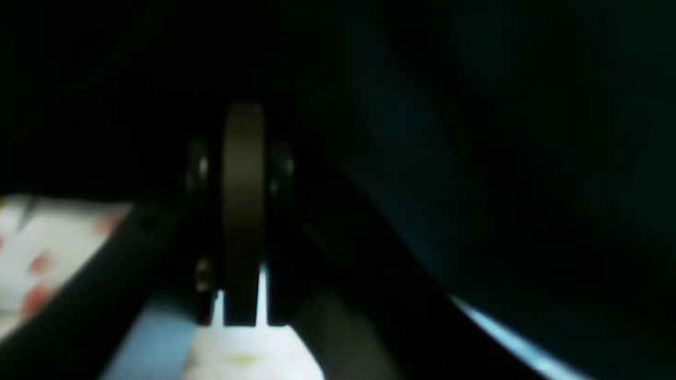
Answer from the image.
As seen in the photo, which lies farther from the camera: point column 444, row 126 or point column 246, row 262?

point column 444, row 126

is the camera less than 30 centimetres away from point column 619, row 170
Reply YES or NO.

YES

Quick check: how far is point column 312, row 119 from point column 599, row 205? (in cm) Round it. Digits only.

7

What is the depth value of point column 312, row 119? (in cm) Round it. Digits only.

13

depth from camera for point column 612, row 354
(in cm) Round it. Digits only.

15

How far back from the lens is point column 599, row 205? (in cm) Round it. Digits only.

14

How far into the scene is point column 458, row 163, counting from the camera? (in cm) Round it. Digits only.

13

